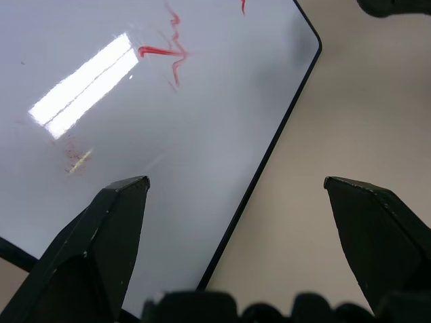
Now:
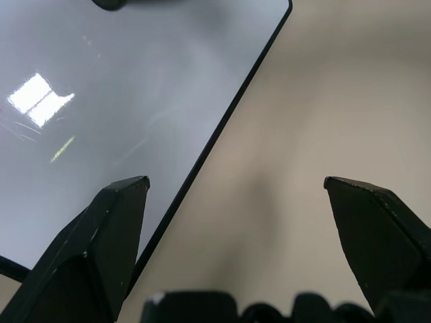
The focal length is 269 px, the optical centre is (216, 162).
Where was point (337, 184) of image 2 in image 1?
on the gripper
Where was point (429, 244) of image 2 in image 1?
on the gripper
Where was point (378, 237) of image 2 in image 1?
on the gripper
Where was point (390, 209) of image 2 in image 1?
on the gripper
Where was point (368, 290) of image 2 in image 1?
on the gripper
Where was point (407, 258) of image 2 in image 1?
on the gripper
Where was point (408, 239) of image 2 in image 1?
on the gripper
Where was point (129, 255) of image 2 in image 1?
on the gripper
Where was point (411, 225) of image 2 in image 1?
on the gripper
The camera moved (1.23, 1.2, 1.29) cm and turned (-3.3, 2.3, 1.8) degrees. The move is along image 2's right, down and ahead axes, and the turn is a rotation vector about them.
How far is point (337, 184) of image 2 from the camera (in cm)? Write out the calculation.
Match in image 1: it moves with the camera, so can't triangulate
Depth: about 9.5 cm
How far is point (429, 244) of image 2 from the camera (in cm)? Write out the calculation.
Match in image 1: it moves with the camera, so can't triangulate
Depth: about 6.0 cm
